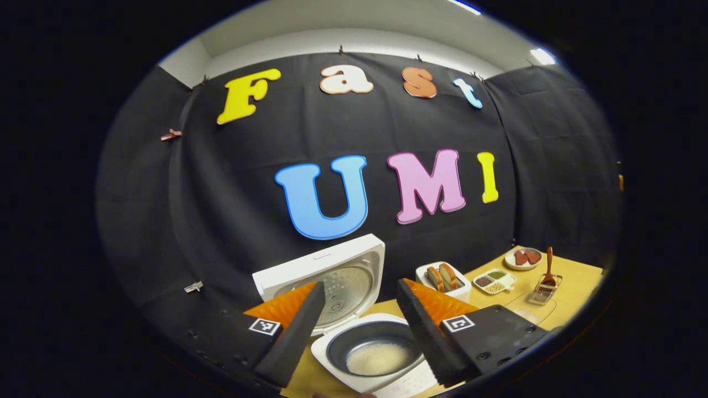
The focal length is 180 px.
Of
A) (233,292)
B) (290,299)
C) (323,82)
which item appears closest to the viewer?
(290,299)

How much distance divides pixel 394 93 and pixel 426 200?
58.1cm

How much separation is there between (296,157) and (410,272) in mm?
705

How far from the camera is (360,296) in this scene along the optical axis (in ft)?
1.116

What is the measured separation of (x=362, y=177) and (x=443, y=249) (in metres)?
0.519

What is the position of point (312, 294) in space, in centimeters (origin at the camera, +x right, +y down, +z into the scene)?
(-3.4, 8.6, 12.4)

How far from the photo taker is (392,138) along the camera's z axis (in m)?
0.662

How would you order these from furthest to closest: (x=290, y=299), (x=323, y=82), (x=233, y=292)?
(x=323, y=82) > (x=233, y=292) > (x=290, y=299)

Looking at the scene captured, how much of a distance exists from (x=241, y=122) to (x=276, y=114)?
0.517 ft

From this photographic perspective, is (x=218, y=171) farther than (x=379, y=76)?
No

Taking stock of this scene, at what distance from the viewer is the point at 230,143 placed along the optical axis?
1.787 feet

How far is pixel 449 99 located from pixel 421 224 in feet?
2.613

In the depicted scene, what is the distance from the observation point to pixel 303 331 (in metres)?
0.080

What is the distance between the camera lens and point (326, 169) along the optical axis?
61.9 cm

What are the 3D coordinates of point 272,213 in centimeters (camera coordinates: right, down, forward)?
(-29.0, 4.6, 58.8)

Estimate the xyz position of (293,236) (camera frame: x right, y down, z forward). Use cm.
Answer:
(-21.8, 14.2, 60.3)

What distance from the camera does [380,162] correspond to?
65.4cm

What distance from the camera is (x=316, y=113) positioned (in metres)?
0.607

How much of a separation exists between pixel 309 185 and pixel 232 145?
1.245ft

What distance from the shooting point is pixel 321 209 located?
62.0 centimetres

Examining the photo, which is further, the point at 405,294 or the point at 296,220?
the point at 296,220

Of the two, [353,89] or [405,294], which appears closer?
[405,294]

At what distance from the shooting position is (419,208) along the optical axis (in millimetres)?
686
